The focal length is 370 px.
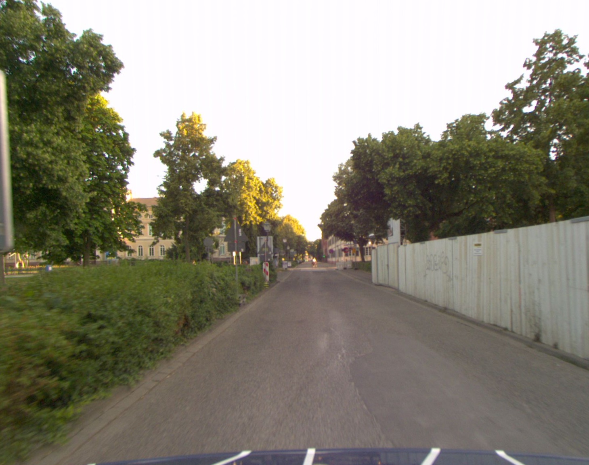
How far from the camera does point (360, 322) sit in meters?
9.56

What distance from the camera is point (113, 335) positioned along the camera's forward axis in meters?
4.06

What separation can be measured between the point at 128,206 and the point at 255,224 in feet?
130

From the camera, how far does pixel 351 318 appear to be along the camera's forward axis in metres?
10.2

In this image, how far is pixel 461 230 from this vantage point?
1254 inches

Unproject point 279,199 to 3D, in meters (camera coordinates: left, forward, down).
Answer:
(2.84, 74.88, -6.49)

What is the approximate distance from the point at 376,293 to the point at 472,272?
29.6 feet

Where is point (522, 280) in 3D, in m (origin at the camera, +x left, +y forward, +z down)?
(-4.14, 6.40, 0.88)

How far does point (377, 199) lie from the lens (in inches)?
1041

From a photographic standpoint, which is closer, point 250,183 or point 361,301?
point 361,301

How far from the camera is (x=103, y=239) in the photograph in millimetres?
30258

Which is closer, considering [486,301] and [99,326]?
[99,326]

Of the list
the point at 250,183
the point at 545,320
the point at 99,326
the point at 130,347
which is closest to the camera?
the point at 99,326

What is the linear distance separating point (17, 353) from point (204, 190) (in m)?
38.5

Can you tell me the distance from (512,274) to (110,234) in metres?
27.9

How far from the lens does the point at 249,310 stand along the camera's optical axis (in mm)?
12640

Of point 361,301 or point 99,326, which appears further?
point 361,301

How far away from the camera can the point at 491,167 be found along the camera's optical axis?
698 inches

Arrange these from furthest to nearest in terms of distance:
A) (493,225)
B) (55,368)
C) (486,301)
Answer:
(493,225) > (486,301) > (55,368)

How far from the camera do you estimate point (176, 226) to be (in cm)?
3655

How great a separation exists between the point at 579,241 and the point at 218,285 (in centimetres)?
708

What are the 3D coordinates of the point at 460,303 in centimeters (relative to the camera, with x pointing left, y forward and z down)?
(-431, 920, 186)

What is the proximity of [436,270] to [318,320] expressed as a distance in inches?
157
